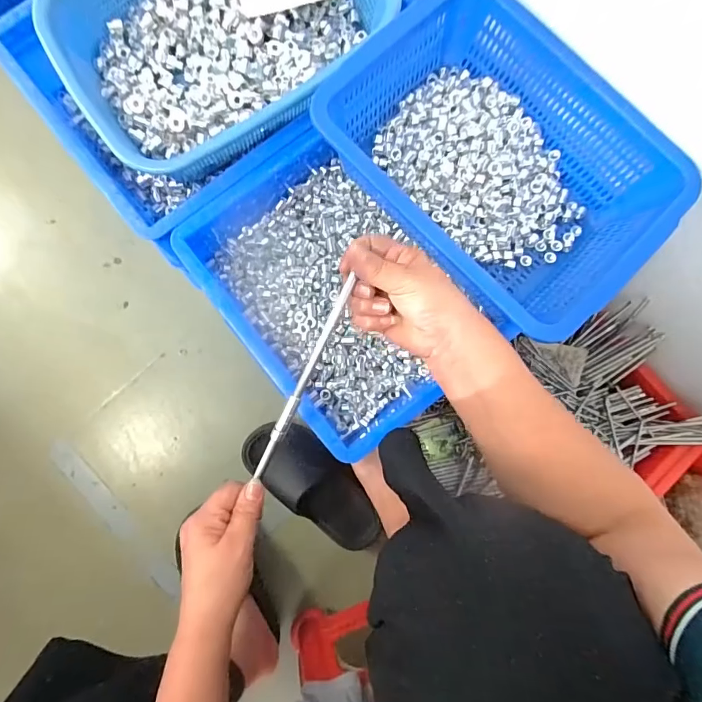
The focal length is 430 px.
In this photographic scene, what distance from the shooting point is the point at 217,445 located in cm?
72.7

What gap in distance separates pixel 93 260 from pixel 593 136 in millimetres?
773

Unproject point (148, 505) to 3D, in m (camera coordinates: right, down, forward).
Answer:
(-0.344, 0.262, 0.708)

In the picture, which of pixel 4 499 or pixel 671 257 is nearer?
pixel 671 257

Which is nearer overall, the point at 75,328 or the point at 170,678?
the point at 170,678

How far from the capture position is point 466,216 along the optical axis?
459 mm

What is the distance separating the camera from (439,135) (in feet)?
1.49

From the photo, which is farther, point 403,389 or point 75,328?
point 75,328

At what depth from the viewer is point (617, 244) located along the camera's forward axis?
42.3 centimetres

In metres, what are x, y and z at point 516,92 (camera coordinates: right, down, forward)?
(0.173, -0.273, 0.466)

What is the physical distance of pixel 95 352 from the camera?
0.74 m

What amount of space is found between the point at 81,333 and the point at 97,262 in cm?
13.2

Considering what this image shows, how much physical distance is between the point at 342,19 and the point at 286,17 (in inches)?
2.70

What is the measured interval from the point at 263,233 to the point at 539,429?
0.36 meters

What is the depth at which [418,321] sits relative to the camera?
35.1cm

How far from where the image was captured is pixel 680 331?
1.915 ft

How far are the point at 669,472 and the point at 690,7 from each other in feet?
1.91

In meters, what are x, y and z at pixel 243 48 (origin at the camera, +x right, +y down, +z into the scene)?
(-0.120, -0.336, 0.474)

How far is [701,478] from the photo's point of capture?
0.71 m

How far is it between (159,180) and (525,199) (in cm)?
41.7

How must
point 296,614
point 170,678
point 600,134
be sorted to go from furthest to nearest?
point 296,614 > point 600,134 > point 170,678

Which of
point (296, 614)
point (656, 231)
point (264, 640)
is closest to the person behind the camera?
point (656, 231)

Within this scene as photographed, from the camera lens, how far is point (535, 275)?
48.0 centimetres
